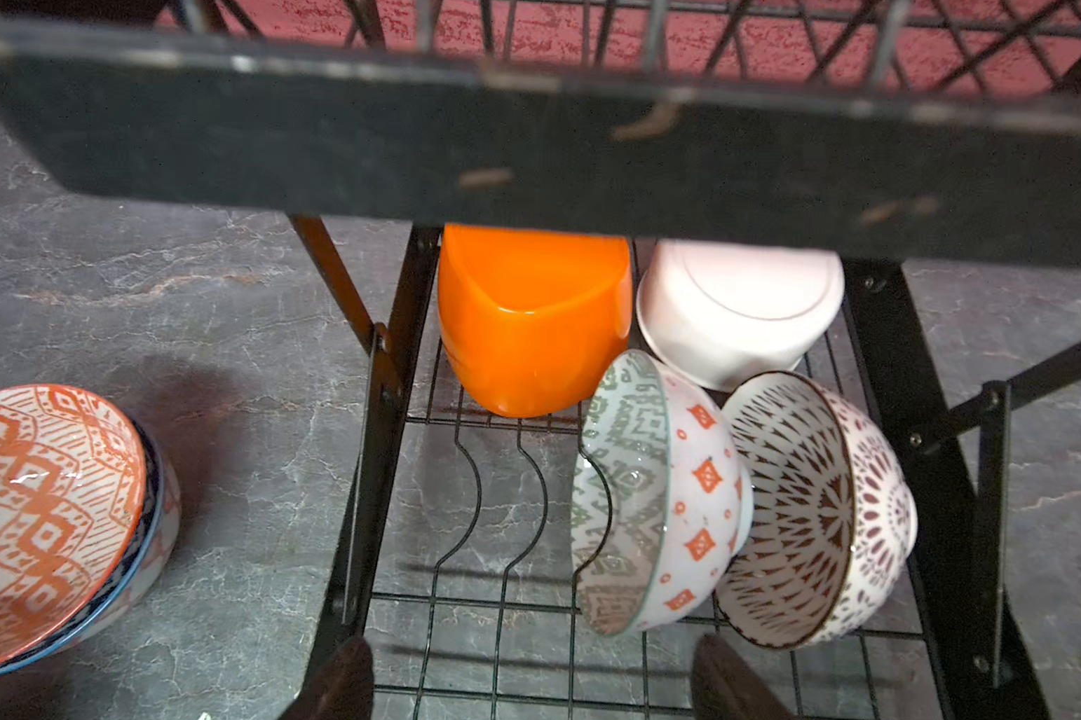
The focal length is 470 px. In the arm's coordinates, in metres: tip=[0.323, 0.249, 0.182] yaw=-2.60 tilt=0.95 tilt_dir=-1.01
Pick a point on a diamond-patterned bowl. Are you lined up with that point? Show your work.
Diamond-patterned bowl: pixel (691, 496)
Going straight down, the gripper lands at: (532, 661)
Error right in the picture ~ 0.057 m
Error up in the picture ~ 0.048 m
Picture right, in the arm's axes = (cos(yaw), sin(yaw)) = (cos(-2.60), sin(-2.60)) = (-0.857, -0.516)
Picture up, in the arm's axes = (-sin(yaw), cos(yaw)) = (0.516, -0.857)
Move = error right * picture right + error up * picture up = 0.057 * (-0.857, -0.516) + 0.048 * (0.516, -0.857) = (-0.024, -0.071) m
New position = tip + move = (0.323, 0.249) + (-0.024, -0.071) = (0.299, 0.178) m
Length of the move = sqrt((-0.024)**2 + (-0.071)**2) = 0.075 m
Lined up (within 0.02 m)? 0.075 >= 0.02, so no
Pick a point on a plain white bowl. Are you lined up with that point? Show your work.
Plain white bowl: pixel (736, 308)
Going straight down, the gripper lands at: (532, 661)
Error right in the picture ~ 0.109 m
Error up in the picture ~ 0.152 m
Picture right, in the arm's axes = (cos(yaw), sin(yaw)) = (cos(-2.60), sin(-2.60)) = (-0.857, -0.516)
Picture up, in the arm's axes = (-sin(yaw), cos(yaw)) = (0.516, -0.857)
Move = error right * picture right + error up * picture up = 0.109 * (-0.857, -0.516) + 0.152 * (0.516, -0.857) = (-0.015, -0.187) m
New position = tip + move = (0.323, 0.249) + (-0.015, -0.187) = (0.308, 0.062) m
Length of the move = sqrt((-0.015)**2 + (-0.187)**2) = 0.188 m
Lined up (within 0.02 m)? 0.188 >= 0.02, so no
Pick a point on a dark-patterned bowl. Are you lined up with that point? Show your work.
Dark-patterned bowl: pixel (823, 511)
Going straight down, the gripper lands at: (532, 661)
Error right in the picture ~ 0.147 m
Error up in the picture ~ 0.061 m
Picture right, in the arm's axes = (cos(yaw), sin(yaw)) = (cos(-2.60), sin(-2.60)) = (-0.857, -0.516)
Picture up, in the arm's axes = (-sin(yaw), cos(yaw)) = (0.516, -0.857)
Move = error right * picture right + error up * picture up = 0.147 * (-0.857, -0.516) + 0.061 * (0.516, -0.857) = (-0.095, -0.128) m
New position = tip + move = (0.323, 0.249) + (-0.095, -0.128) = (0.228, 0.121) m
Length of the move = sqrt((-0.095)**2 + (-0.128)**2) = 0.159 m
Lined up (within 0.02 m)? 0.159 >= 0.02, so no
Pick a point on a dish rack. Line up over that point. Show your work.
Dish rack: pixel (589, 154)
Going straight down, the gripper lands at: (532, 661)
Error right in the picture ~ 0.009 m
Error up in the picture ~ 0.045 m
Picture right, in the arm's axes = (cos(yaw), sin(yaw)) = (cos(-2.60), sin(-2.60)) = (-0.857, -0.516)
Picture up, in the arm's axes = (-sin(yaw), cos(yaw)) = (0.516, -0.857)
Move = error right * picture right + error up * picture up = 0.009 * (-0.857, -0.516) + 0.045 * (0.516, -0.857) = (0.016, -0.043) m
New position = tip + move = (0.323, 0.249) + (0.016, -0.043) = (0.339, 0.206) m
Length of the move = sqrt(0.016**2 + (-0.043)**2) = 0.046 m
Lined up to begin with (within 0.02 m)? 0.046 >= 0.02, so no
